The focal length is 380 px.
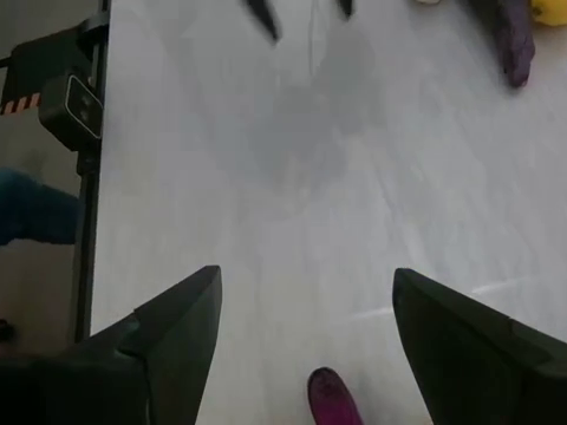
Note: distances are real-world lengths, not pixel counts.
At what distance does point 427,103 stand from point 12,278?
1365 mm

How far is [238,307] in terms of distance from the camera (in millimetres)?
243

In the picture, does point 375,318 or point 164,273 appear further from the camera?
point 164,273

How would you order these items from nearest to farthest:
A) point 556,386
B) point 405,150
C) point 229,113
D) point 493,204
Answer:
point 556,386 → point 493,204 → point 405,150 → point 229,113

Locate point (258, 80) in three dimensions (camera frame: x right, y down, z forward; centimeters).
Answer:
(-2.3, -11.5, 33.5)

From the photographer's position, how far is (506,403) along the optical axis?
63mm

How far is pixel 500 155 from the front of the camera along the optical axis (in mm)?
267

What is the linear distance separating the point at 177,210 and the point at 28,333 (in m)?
1.113

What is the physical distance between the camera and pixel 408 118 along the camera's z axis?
0.293 metres

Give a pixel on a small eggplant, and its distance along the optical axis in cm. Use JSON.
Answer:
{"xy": [331, 396], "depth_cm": 19.5}

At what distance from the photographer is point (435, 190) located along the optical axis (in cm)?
26.2

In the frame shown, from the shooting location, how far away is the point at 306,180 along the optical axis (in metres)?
0.281

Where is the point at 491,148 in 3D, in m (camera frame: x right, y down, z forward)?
(0.146, -0.045, 0.271)

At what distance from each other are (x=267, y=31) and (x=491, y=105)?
174 mm

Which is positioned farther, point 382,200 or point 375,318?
point 382,200

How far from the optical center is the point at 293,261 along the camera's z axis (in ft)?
0.829

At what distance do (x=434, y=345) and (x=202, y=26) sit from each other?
0.386 m

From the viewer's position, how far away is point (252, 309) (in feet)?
0.792
